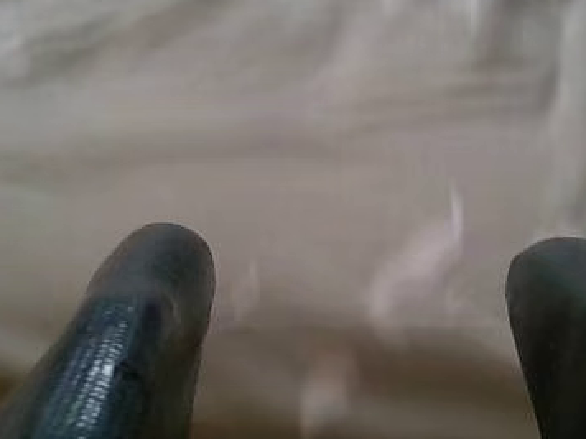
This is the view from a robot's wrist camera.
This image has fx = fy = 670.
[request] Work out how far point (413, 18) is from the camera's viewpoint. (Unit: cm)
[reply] 38.7
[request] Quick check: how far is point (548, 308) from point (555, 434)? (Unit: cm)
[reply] 1.7
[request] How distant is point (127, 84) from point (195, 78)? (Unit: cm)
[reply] 4.1
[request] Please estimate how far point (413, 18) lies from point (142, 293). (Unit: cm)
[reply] 34.8
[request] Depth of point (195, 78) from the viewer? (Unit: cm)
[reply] 39.3
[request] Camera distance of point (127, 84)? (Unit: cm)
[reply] 39.7
